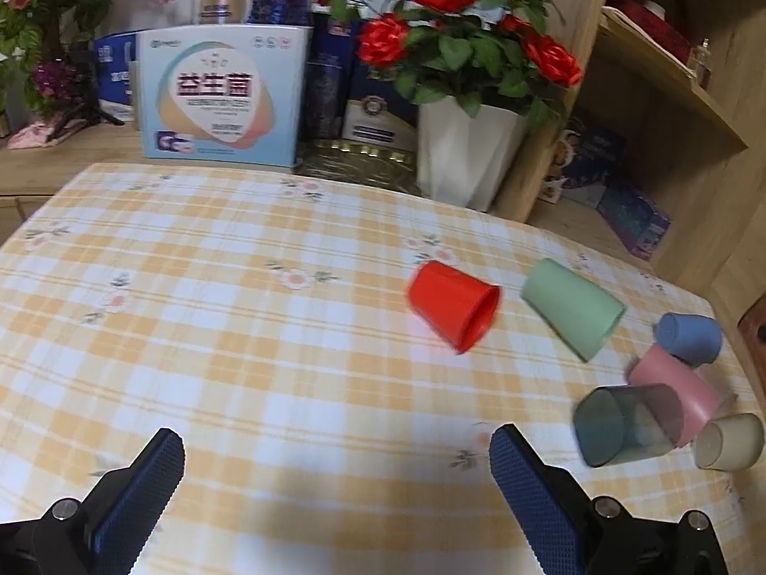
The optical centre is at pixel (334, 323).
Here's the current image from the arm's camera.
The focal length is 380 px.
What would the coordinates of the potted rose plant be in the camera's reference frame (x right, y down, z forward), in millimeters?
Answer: 158, -266, 374
